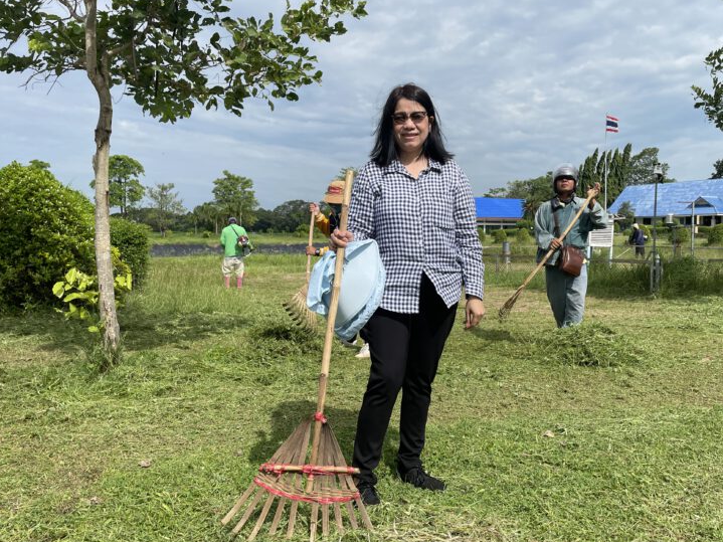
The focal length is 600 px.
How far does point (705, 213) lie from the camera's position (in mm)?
45068

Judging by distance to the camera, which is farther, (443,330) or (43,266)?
(43,266)

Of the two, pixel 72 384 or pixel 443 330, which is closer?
pixel 443 330

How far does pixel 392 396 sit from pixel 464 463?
0.84 metres

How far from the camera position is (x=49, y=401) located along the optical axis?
408 centimetres

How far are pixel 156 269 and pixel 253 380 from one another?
10.7 m

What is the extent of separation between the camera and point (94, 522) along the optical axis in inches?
99.0

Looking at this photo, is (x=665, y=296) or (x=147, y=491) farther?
(x=665, y=296)

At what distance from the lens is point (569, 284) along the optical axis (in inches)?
225

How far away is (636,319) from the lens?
7739 millimetres

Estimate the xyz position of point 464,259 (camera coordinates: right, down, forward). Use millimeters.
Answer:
(473, -51, 2735)

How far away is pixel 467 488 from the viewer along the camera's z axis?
279 cm

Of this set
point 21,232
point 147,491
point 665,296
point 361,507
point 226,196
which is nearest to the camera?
point 361,507

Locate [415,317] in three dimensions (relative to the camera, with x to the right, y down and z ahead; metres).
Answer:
(0.24, 0.20, 2.62)

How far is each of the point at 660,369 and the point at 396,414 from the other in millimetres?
2528

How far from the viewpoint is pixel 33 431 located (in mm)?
3569

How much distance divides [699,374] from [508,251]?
1072 centimetres

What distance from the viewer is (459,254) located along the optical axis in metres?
2.73

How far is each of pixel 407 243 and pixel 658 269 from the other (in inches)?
355

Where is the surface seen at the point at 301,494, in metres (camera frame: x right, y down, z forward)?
(-0.23, 0.86, 2.31)

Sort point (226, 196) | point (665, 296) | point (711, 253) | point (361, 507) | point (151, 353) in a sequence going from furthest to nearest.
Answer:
point (226, 196) > point (711, 253) > point (665, 296) > point (151, 353) > point (361, 507)

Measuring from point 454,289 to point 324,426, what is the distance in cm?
82

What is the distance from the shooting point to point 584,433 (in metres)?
3.48
